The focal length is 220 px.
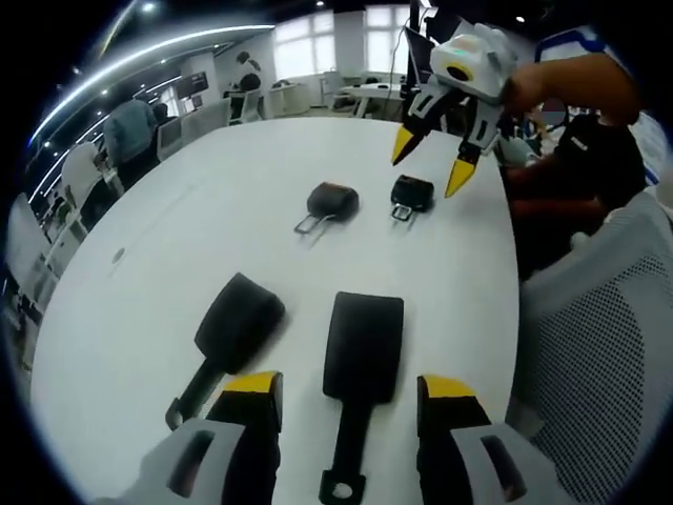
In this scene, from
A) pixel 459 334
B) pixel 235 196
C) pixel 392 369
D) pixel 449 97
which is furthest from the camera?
pixel 235 196

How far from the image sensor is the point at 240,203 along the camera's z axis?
11.45 inches

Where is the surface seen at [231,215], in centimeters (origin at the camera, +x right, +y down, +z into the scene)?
(-15.5, -7.3, 27.4)

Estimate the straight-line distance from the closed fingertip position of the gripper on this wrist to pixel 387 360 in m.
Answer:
0.025

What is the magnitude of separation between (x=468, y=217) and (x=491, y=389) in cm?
21.1

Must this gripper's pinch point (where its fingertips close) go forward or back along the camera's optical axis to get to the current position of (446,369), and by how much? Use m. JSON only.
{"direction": "forward", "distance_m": 0.029}

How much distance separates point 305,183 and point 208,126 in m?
1.224

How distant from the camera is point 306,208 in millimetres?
270

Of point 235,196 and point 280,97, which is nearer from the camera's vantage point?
point 235,196

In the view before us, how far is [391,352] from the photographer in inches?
5.08

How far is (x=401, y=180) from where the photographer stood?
0.266m

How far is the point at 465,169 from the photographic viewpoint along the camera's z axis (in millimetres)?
199

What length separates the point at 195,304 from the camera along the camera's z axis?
7.35 inches

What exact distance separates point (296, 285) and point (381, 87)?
201.0 cm

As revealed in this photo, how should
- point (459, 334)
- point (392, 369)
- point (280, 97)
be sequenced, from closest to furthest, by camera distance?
point (392, 369)
point (459, 334)
point (280, 97)

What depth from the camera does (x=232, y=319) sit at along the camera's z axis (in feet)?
0.484

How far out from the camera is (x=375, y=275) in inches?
7.97

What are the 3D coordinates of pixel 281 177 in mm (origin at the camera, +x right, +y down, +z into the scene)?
(-103, -147, 330)

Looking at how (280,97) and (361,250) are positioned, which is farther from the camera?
(280,97)

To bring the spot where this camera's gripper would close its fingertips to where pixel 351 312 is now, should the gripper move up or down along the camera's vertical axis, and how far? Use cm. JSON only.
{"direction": "up", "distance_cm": 2.9}

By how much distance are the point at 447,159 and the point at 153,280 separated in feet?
1.748

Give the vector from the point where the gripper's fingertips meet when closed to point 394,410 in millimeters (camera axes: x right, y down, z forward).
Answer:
(31, 40, 14)

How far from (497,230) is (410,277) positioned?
15.4cm

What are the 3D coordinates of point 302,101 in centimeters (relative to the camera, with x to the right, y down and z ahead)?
(-80.9, -318.4, 333.5)

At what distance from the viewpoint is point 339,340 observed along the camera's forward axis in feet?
0.448

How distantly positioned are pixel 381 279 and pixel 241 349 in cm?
13.2

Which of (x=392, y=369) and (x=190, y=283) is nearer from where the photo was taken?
(x=392, y=369)
